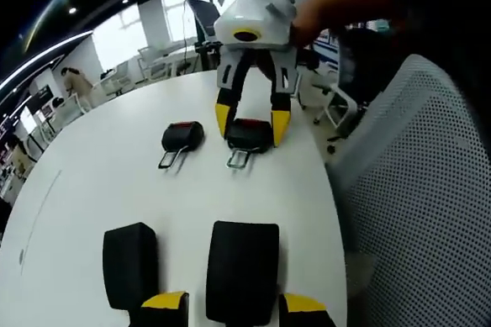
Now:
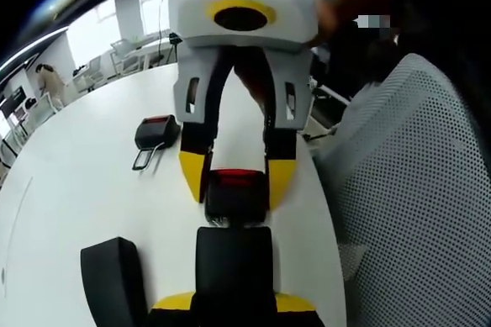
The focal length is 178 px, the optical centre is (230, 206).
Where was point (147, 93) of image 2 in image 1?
[174, 100]
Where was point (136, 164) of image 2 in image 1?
[162, 163]
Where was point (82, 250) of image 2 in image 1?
[106, 233]
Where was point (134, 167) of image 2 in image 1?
[159, 166]
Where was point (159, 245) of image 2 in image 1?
[177, 235]
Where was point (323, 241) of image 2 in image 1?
[330, 241]
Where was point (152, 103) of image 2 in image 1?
[178, 109]
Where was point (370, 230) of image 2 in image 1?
[378, 233]
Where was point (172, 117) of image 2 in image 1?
[197, 123]
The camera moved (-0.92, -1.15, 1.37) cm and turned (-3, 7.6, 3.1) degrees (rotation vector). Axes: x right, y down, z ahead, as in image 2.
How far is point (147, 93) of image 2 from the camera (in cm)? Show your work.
Match in image 1: (174, 100)
Lens distortion: too large to triangulate
Depth by eye ≈ 28.5 cm
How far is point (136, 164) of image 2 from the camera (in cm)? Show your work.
Match in image 1: (162, 163)
Lens distortion: too large to triangulate
Depth by eye ≈ 18.7 cm
